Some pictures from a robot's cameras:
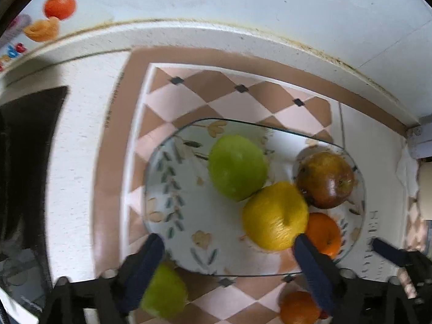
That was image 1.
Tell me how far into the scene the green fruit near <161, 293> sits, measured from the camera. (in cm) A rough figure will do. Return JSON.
{"value_cm": 14}
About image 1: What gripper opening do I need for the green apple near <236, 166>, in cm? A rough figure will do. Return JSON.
{"value_cm": 6}
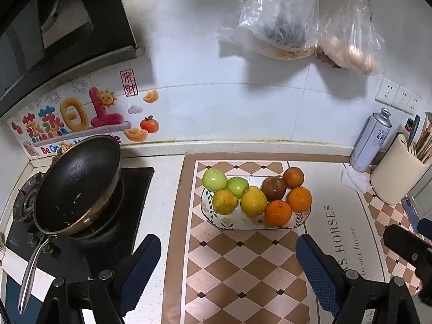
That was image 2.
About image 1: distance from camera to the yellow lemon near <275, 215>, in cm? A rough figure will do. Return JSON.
{"value_cm": 15}
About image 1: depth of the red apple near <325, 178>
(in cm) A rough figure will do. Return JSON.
{"value_cm": 16}
